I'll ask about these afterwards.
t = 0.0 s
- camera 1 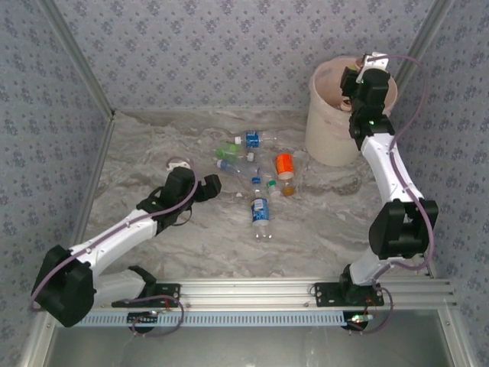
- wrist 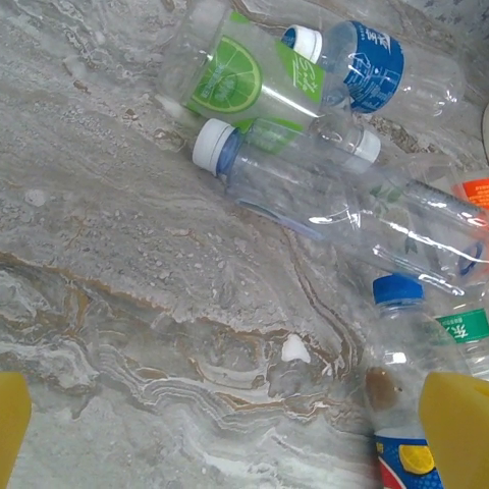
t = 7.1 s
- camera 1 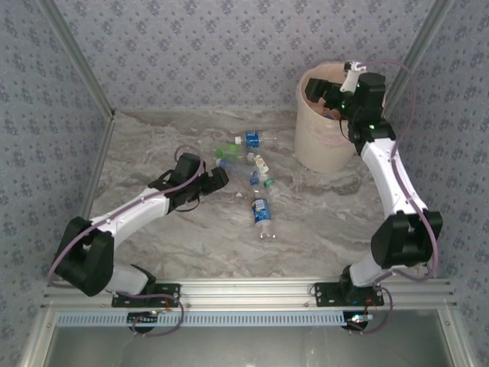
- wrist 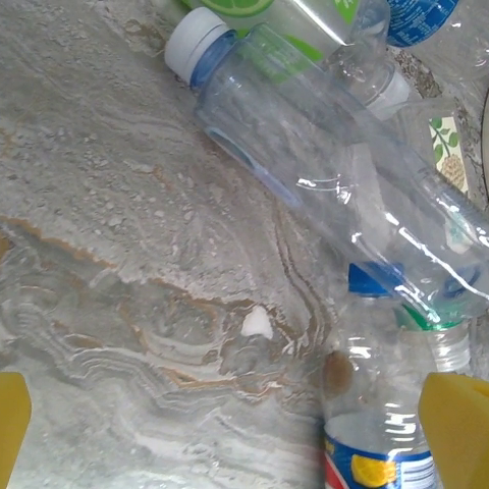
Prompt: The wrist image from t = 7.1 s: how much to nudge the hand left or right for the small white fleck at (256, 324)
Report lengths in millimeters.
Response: The lateral move that lines the hand up with the small white fleck at (256, 324) is 19 mm to the right.

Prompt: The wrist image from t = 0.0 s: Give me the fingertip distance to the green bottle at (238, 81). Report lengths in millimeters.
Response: From the end effector fingertips to the green bottle at (238, 81) it is 195 mm.

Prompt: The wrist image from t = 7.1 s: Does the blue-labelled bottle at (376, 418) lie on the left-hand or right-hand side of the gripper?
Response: To reach the blue-labelled bottle at (376, 418), the hand has to go right.

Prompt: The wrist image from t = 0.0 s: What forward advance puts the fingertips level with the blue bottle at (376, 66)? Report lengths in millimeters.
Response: The remaining forward travel before the fingers are even with the blue bottle at (376, 66) is 257 mm.

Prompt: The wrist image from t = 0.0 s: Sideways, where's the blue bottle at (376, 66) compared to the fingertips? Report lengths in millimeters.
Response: The lateral offset of the blue bottle at (376, 66) from the gripper fingertips is 114 mm to the right.

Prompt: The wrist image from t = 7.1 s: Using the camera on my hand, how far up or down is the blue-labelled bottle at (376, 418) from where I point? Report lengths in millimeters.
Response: Looking through the wrist camera, the vertical separation between the gripper's forward line and the blue-labelled bottle at (376, 418) is 100 mm down.

